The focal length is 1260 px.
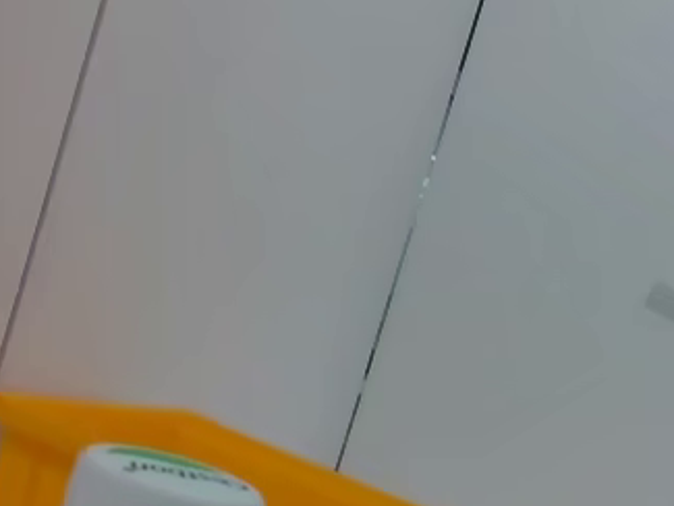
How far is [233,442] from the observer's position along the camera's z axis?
64.8 centimetres

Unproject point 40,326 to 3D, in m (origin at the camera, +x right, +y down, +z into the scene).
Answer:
(-0.145, 0.036, 0.618)

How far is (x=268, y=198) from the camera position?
773mm

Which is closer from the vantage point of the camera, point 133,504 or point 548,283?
point 133,504

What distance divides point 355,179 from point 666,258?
0.226 m

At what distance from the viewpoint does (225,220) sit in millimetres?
737

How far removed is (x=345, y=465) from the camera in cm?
96.5

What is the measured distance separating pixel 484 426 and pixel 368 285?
13.5cm

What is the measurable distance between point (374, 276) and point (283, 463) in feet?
1.060

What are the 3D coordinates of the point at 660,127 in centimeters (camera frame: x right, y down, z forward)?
(22.8, -8.8, 90.1)

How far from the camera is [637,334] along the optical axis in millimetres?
892

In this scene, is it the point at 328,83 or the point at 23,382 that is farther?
the point at 328,83

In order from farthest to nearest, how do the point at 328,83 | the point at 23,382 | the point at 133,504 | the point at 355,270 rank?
1. the point at 355,270
2. the point at 328,83
3. the point at 23,382
4. the point at 133,504

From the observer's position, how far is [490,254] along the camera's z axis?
0.939 m

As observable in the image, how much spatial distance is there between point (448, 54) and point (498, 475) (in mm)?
313

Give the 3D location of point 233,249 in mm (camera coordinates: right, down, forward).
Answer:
(-62, -2, 752)

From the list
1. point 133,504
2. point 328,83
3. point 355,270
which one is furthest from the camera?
point 355,270

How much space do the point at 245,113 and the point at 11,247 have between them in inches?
7.45

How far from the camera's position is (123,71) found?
0.624 m

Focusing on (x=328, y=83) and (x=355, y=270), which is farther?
(x=355, y=270)

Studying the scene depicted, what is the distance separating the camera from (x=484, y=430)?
0.927 m

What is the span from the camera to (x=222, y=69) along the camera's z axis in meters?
0.696

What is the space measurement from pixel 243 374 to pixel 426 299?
20.1 centimetres
